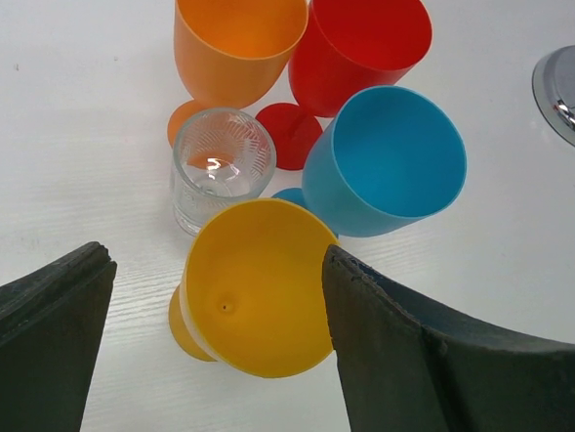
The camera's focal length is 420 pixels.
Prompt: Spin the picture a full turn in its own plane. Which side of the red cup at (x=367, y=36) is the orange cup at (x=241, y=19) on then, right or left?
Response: Left.

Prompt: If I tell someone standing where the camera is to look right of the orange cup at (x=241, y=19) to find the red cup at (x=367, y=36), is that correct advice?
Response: Yes.

